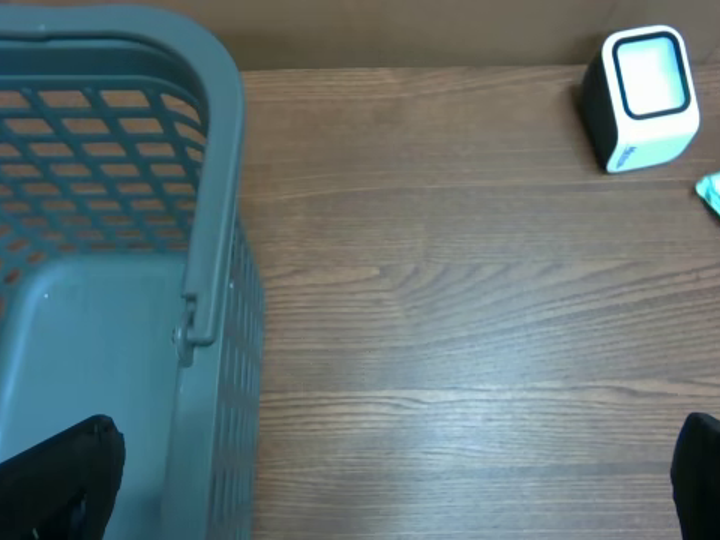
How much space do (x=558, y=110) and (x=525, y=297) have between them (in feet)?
0.767

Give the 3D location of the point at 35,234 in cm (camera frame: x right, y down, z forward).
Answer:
(-29.0, -3.2, 44.6)

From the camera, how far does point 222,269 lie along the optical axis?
7.90 inches

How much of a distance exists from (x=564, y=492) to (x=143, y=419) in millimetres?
383

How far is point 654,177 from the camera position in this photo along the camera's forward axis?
518 millimetres

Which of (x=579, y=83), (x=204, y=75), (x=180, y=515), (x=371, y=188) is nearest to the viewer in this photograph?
(x=180, y=515)

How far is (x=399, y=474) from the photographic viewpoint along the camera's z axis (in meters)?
0.429

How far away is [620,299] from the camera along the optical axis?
47.4cm

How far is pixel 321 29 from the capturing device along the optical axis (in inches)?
21.82

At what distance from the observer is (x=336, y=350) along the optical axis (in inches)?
18.44

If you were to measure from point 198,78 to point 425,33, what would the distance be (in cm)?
39.6

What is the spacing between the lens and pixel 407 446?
43.7 centimetres

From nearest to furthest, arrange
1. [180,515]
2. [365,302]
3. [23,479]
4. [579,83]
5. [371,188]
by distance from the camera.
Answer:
[23,479] → [180,515] → [365,302] → [371,188] → [579,83]

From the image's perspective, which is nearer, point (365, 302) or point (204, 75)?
point (204, 75)

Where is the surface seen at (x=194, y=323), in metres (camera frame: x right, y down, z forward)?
(-0.064, 0.021, 0.192)

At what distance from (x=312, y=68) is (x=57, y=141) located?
337 mm

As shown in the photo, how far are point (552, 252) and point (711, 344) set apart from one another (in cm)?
17.4

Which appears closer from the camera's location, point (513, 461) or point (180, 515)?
point (180, 515)

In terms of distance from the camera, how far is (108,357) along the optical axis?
0.469 metres

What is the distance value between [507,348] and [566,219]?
0.156 m

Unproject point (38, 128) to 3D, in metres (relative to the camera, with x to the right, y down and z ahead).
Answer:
(-0.214, -0.094, 0.332)

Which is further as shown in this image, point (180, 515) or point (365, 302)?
point (365, 302)

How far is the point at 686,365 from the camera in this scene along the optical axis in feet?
1.473
